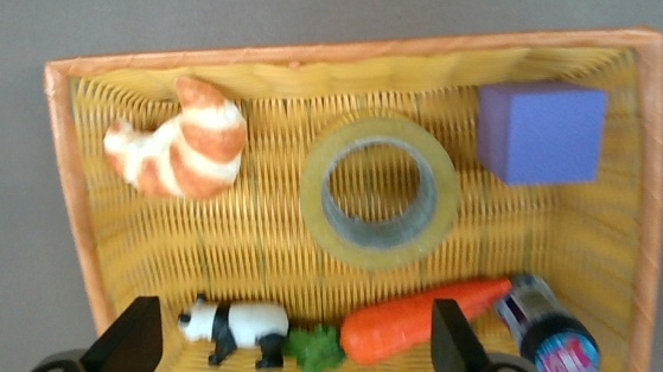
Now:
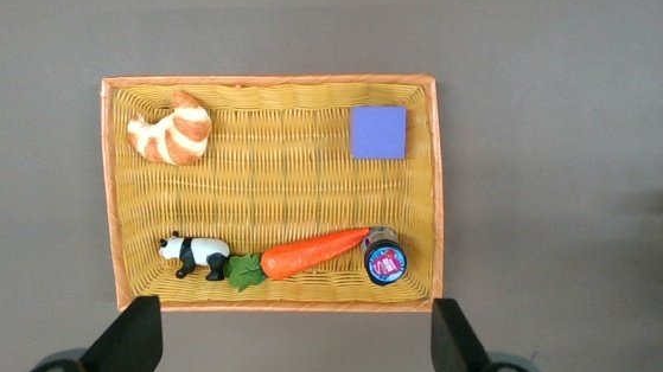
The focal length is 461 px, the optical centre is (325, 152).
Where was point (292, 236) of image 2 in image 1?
[383, 291]
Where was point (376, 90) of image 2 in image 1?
[540, 57]
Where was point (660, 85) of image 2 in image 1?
out of view
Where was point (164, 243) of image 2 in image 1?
[186, 318]
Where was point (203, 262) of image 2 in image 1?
[249, 343]
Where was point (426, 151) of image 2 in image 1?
[629, 161]
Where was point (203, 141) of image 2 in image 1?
[235, 160]
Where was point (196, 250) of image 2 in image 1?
[237, 327]
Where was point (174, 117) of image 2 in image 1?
[184, 125]
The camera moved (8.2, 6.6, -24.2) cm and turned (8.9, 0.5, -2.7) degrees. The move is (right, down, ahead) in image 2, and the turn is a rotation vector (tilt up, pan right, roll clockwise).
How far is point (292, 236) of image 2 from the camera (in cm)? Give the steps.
Match in image 1: (383, 291)
Lens distortion: small
Without the rotation = (383, 291) rotated by (-8.9, -0.5, 2.7) degrees = (374, 376)
Parallax in y = 376 - 236 = 140 px
Pixels from centre = 376 - 152 = 224 px
Depth = (focal length * move down - pixels from centre * move ahead) / parallax = (461 * 6.6 - 224 * (-24.2)) / 140 = (3042.6 - (-5420.8)) / 140 = 8463.4 / 140 = 60.5 cm
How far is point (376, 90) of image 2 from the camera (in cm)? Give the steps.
Match in image 1: (540, 57)
Lens distortion: small
Without the rotation = (540, 57) rotated by (-8.9, -0.5, 2.7) degrees = (534, 140)
Parallax in x = 534 - 376 = 158 px
Pixels from centre = 534 - 325 = 209 px
Depth = (focal length * move right - pixels from centre * move ahead) / parallax = (461 * 8.2 - 209 * (-24.2)) / 158 = (3780.2 - (-5057.8)) / 158 = 8838 / 158 = 55.9 cm
